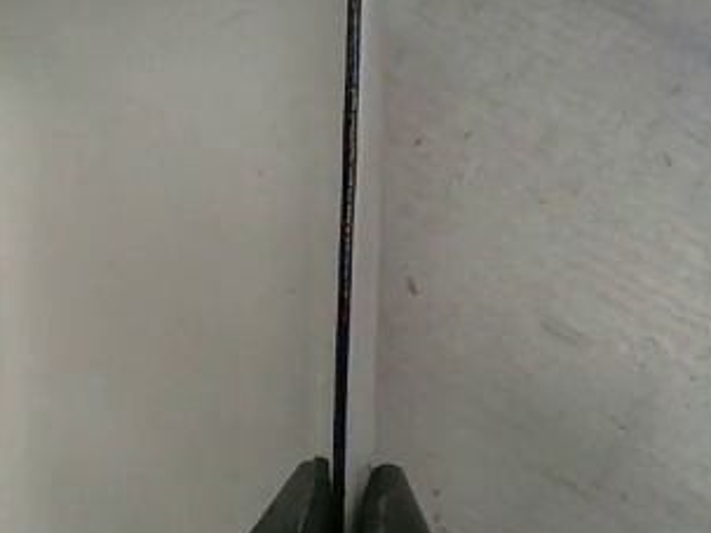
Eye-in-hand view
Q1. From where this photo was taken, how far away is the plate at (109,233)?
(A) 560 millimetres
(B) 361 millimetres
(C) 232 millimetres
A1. (C)

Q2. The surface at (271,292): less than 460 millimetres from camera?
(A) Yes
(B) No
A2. (A)

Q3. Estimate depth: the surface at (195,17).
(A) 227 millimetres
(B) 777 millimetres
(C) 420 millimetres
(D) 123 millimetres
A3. (A)

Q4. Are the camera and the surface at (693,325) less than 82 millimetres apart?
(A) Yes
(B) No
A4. (B)

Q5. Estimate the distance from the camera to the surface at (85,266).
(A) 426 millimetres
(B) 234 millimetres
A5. (B)

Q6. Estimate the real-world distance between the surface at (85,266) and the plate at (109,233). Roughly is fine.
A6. 11 millimetres

